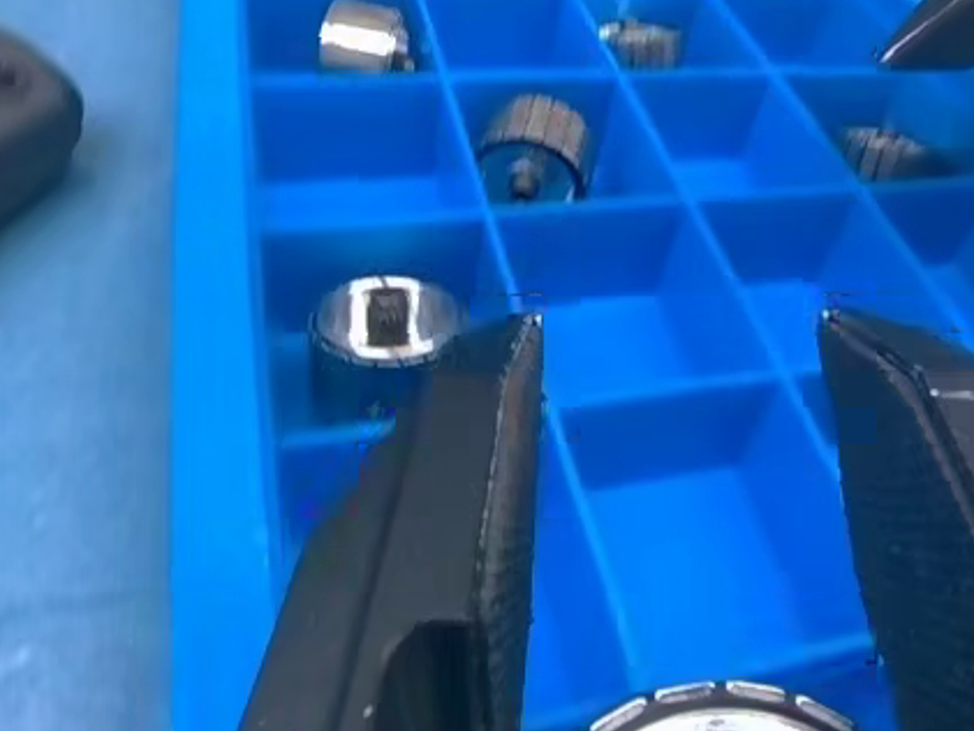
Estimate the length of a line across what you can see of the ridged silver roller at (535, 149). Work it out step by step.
True size ≈ 3.2 cm
Edges: (477, 149), (593, 149)
Size in the image = 593 - 477 = 116 px
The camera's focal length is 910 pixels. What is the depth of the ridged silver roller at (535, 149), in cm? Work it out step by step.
Distance from the camera = focal length × true size / size in the image = 910 × 3.2 / 116 = 25.1 cm
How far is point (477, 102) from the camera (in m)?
0.25
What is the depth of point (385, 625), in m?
0.06
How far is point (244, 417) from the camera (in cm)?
14.3
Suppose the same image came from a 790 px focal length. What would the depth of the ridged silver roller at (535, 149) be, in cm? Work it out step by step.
Distance from the camera = focal length × true size / size in the image = 790 × 3.2 / 116 = 21.8 cm
